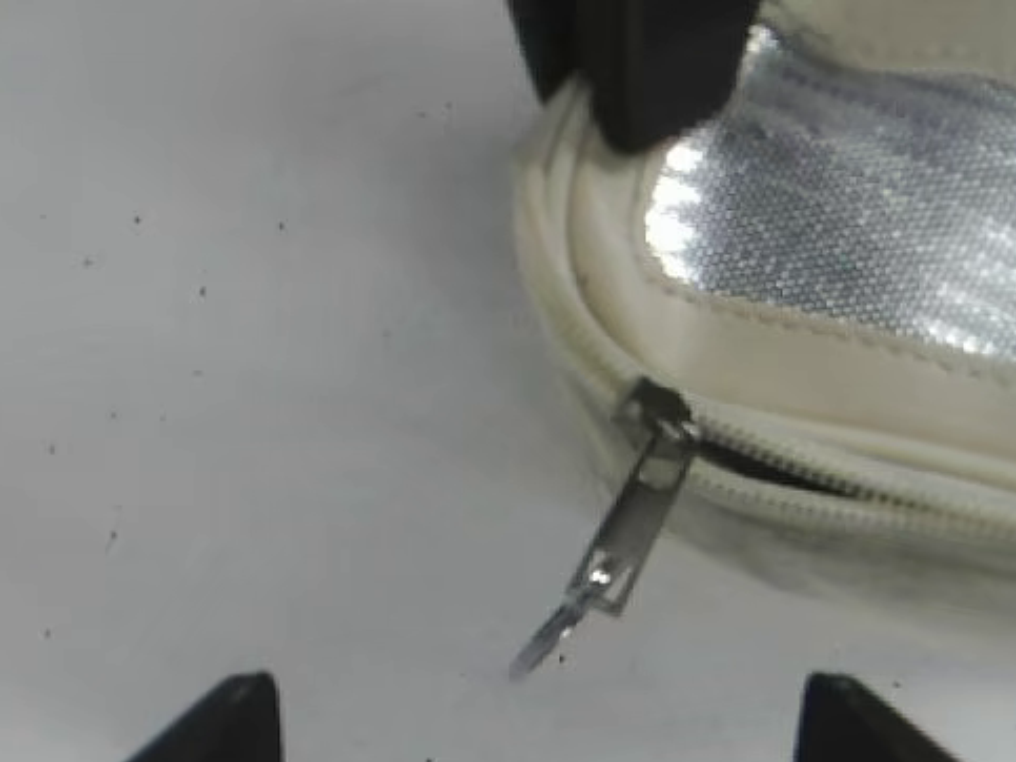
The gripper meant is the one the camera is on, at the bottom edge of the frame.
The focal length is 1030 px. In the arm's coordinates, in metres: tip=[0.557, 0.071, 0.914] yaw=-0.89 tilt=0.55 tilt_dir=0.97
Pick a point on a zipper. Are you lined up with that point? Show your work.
Zipper: at (888, 491)
Going straight down, the gripper lands at: (620, 687)
Gap right in the image ≈ 0.043 m
Gap up in the image ≈ 0.031 m
Image right, in the arm's axes = (cos(yaw), sin(yaw)) = (cos(-0.89), sin(-0.89)) = (0.629, -0.777)
Image up, in the arm's axes = (-sin(yaw), cos(yaw)) = (0.777, 0.629)
Move = gap right * image right + gap up * image up = 0.043 * (0.629, -0.777) + 0.031 * (0.777, 0.629) = (0.051, -0.014) m
Goal = tip + move = (0.557, 0.071) + (0.051, -0.014) = (0.608, 0.057) m
Length of the move = sqrt(0.051^2 + (-0.014)^2) = 0.053 m
Lined up (within 0.02 m)? 0.053 >= 0.02, so no
